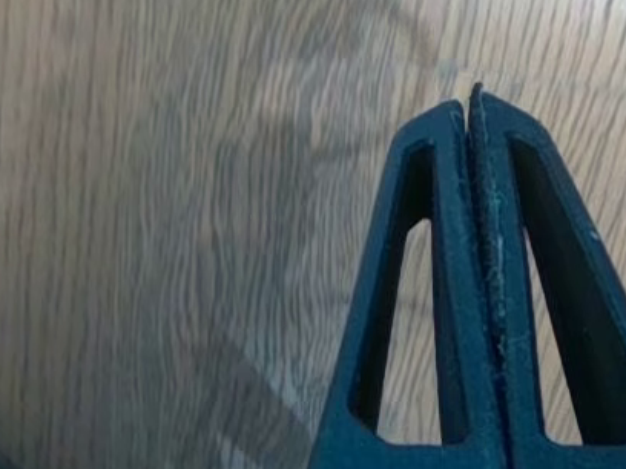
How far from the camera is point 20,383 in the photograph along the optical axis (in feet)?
1.84

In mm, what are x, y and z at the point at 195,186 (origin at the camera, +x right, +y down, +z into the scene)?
(-61, -26, 507)

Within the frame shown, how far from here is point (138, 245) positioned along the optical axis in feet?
1.71

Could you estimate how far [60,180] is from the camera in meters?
0.51

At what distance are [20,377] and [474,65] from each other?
11.87 inches

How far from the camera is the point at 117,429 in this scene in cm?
56.6

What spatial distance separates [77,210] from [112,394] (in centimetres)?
10.9

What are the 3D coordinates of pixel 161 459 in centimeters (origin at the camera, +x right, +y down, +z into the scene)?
(-8.6, 12.5, 57.1)

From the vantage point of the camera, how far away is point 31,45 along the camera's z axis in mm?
487

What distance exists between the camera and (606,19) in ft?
1.50

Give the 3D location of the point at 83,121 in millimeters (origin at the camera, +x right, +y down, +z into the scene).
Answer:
(-116, -58, 499)

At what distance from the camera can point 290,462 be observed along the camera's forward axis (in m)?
0.56

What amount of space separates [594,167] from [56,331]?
0.30 meters

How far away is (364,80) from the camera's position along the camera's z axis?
18.83 inches

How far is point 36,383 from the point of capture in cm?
55.9

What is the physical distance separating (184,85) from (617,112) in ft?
0.70
